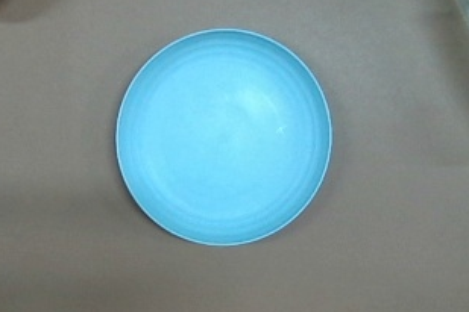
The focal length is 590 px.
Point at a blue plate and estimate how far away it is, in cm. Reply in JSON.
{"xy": [225, 138], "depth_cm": 55.8}
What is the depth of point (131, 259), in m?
0.59
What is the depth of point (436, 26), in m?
0.54
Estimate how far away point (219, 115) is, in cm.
55.5
